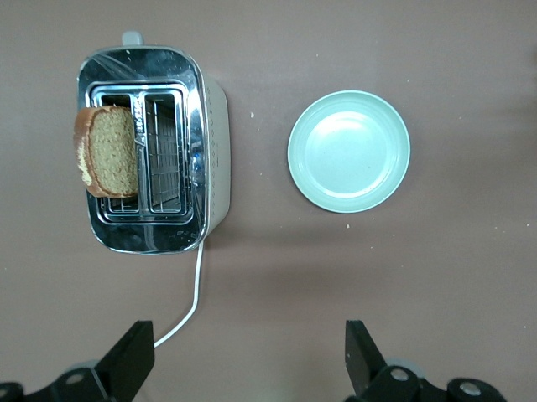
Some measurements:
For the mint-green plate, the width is 20cm.
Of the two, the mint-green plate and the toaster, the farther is the mint-green plate.
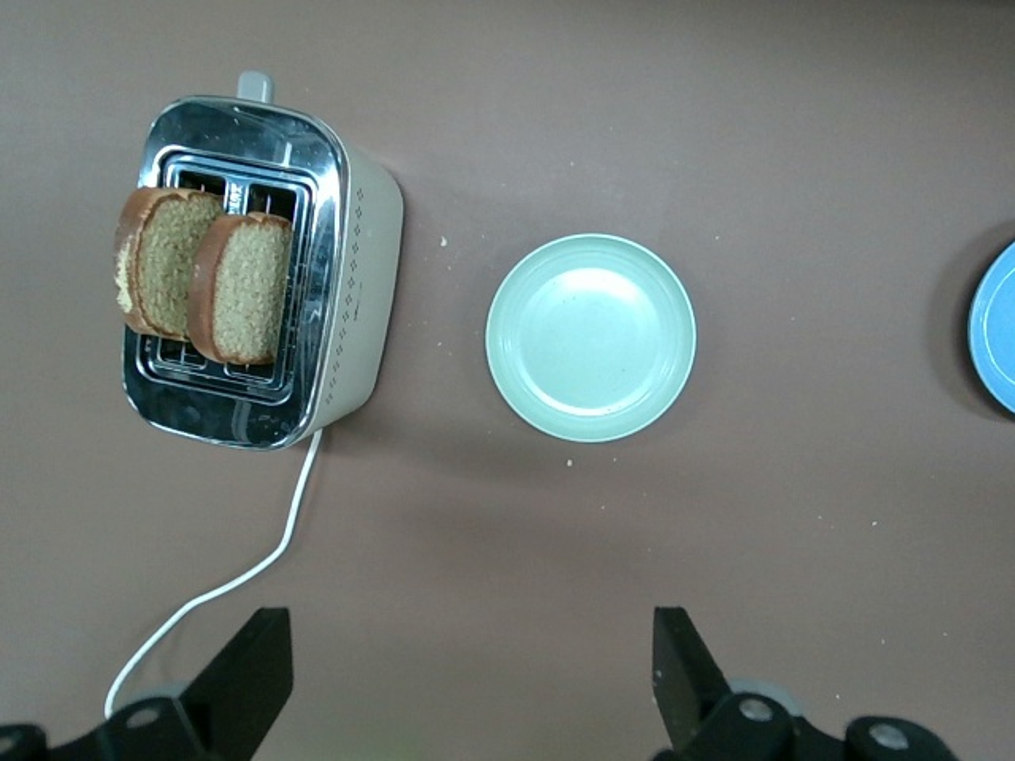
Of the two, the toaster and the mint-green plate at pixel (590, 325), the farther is the mint-green plate.
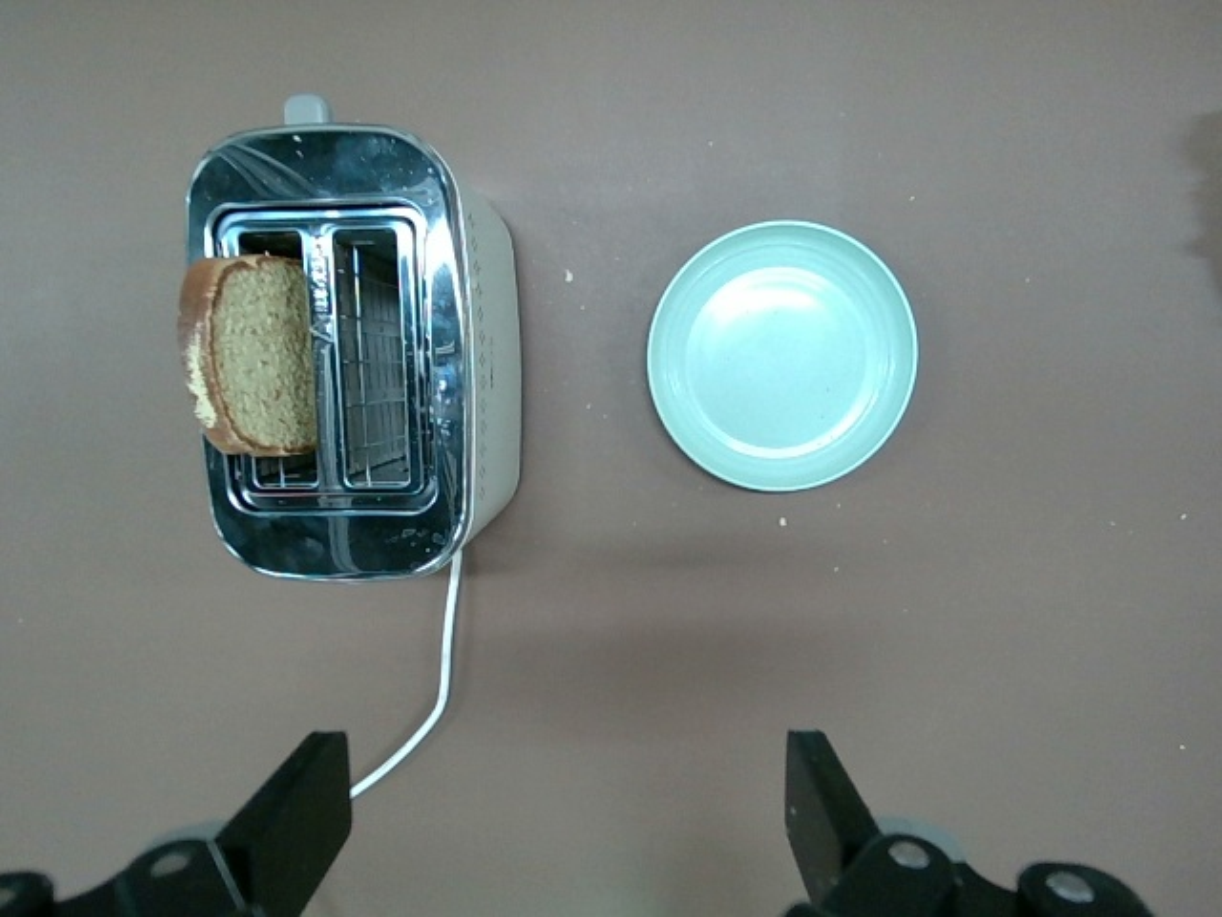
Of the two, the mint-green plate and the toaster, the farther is the mint-green plate.
